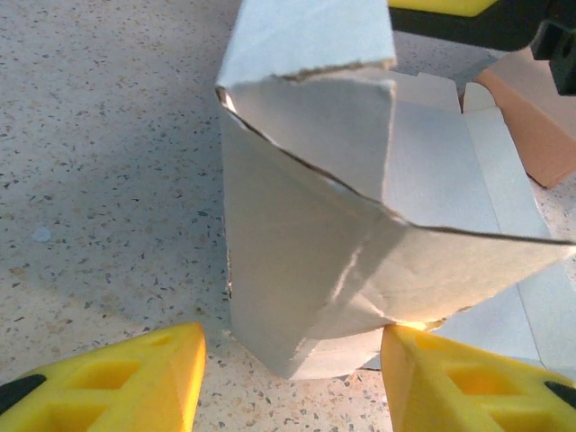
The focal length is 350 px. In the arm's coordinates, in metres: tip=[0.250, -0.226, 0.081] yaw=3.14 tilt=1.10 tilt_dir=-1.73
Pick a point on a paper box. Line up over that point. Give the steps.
Paper box: at (330, 265)
Going straight down, the gripper lands at: (245, 385)
Offset right in the image ≈ -0.002 m
Offset up in the image ≈ 0.007 m
Image right, in the arm's axes = (cos(yaw), sin(yaw)) = (cos(3.14), sin(3.14)) = (-1.000, 0.002)
Image up, in the arm's axes = (-sin(yaw), cos(yaw)) = (-0.002, -1.000)
Move = offset right * image right + offset up * image up = -0.002 * (-1.000, 0.002) + 0.007 * (-0.002, -1.000) = (0.002, -0.007) m
Goal = tip + move = (0.250, -0.226) + (0.002, -0.007) = (0.252, -0.233) m
Length of the move = sqrt(0.002^2 + (-0.007)^2) = 0.007 m
Lined up to begin with (within 0.02 m)? 0.007 < 0.02, so yes
